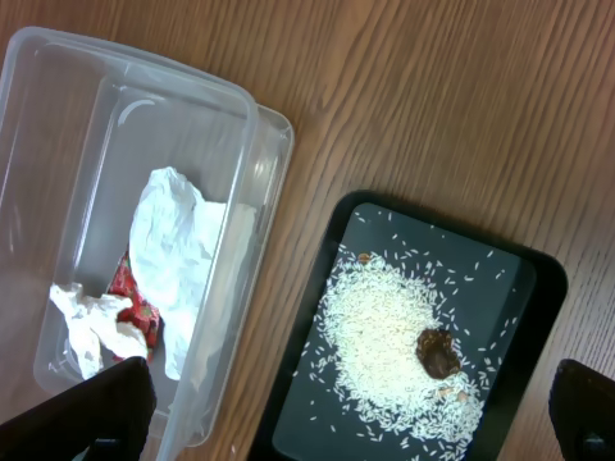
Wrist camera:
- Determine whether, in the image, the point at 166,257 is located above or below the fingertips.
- Above
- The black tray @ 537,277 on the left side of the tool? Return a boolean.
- False
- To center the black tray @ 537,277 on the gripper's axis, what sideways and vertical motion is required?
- Right 15.8 cm and down 11.2 cm
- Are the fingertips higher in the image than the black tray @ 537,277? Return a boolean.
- False
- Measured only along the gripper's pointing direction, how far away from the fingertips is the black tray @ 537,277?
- 23.2 cm
